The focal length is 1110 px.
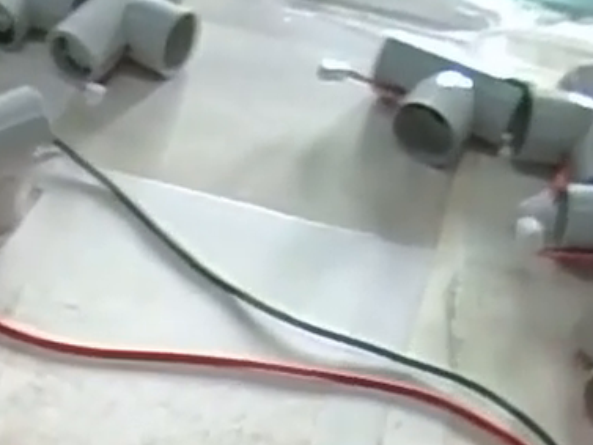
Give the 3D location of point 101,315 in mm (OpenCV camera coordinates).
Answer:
(-84, 40, 474)

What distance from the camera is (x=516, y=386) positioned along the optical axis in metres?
0.461

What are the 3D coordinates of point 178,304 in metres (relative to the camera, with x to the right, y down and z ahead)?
(-0.051, 0.036, 0.482)

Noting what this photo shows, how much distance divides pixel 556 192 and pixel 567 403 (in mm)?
99

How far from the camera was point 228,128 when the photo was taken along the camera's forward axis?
0.562 m

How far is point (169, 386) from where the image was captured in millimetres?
452

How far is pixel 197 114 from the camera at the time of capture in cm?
56.8

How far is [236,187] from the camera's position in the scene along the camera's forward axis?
0.531 m

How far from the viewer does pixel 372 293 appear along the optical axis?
0.489m

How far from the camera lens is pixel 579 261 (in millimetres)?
519

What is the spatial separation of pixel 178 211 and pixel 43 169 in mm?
70

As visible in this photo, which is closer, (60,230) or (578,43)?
(60,230)

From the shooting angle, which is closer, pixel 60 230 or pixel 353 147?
pixel 60 230

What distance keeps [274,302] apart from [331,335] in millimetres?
30

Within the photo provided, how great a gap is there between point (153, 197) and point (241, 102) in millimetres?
84

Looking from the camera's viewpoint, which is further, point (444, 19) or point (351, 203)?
point (444, 19)

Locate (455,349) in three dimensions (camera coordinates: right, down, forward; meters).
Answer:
(0.066, 0.054, 0.472)

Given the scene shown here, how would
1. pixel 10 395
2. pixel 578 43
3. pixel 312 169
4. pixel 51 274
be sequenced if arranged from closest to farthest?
1. pixel 10 395
2. pixel 51 274
3. pixel 312 169
4. pixel 578 43

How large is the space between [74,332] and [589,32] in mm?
328

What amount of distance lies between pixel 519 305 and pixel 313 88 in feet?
0.542

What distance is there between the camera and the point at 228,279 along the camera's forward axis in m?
0.492

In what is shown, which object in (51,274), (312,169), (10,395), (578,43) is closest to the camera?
(10,395)

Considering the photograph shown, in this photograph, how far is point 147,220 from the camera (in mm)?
511
